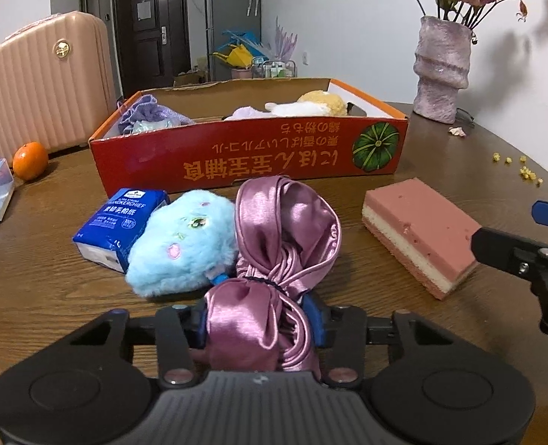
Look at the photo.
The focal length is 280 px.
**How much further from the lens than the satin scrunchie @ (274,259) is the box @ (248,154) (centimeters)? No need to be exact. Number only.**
11

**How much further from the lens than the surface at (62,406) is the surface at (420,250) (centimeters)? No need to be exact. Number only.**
14

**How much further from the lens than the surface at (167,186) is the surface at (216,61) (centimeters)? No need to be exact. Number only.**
224

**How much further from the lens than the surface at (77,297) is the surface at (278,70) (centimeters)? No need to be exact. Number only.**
154

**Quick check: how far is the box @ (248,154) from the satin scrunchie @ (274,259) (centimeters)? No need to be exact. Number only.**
14

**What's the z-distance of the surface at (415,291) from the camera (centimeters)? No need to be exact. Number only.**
18

